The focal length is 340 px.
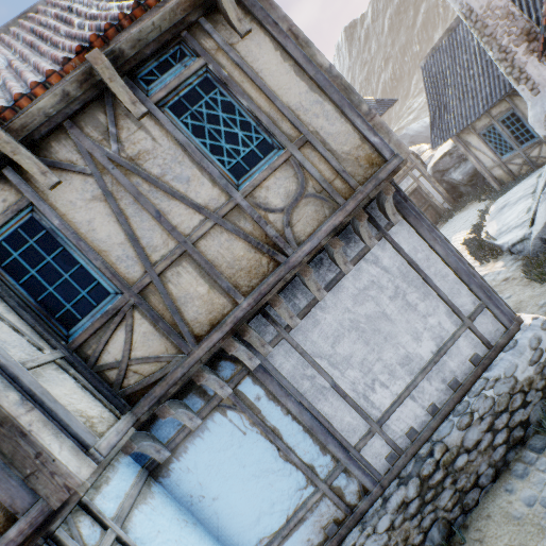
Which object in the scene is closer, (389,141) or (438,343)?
(389,141)

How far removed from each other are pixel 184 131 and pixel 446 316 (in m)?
4.24

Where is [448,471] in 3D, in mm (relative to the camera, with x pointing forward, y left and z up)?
(4363, -2345, -2631)

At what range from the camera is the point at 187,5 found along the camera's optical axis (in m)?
3.86

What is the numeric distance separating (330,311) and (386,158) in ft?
6.88

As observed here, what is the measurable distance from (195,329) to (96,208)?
5.60ft

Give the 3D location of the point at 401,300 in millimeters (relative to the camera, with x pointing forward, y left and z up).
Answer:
(4675, -1820, -381)

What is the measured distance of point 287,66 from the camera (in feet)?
13.6

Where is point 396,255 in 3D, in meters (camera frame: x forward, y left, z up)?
(4.71, -1.77, 0.25)

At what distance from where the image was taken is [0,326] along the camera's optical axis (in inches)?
128

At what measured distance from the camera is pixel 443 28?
75.6 m

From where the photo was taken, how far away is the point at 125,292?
379 centimetres

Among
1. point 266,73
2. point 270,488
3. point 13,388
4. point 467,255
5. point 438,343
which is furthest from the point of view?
point 467,255

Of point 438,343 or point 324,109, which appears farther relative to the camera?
point 438,343

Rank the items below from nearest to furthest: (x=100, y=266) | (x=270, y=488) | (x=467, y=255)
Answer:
(x=100, y=266) < (x=270, y=488) < (x=467, y=255)

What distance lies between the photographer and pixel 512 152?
11.6 metres

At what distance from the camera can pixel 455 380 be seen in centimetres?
461

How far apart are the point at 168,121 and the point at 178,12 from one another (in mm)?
1191

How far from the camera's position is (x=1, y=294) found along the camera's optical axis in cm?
363

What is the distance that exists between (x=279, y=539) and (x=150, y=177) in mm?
4668

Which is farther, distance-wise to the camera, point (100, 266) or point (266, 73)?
point (266, 73)

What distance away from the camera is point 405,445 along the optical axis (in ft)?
14.9

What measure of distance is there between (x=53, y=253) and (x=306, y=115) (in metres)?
3.24
